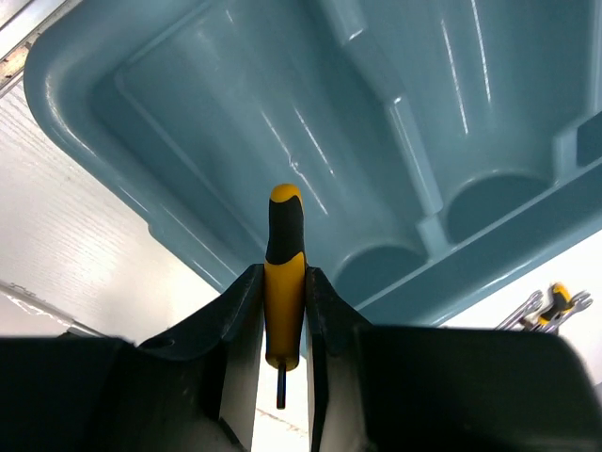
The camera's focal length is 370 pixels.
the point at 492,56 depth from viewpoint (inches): 10
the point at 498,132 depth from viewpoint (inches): 12
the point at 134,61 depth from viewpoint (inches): 7
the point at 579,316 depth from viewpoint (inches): 23
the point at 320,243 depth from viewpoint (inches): 13
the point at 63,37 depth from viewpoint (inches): 5
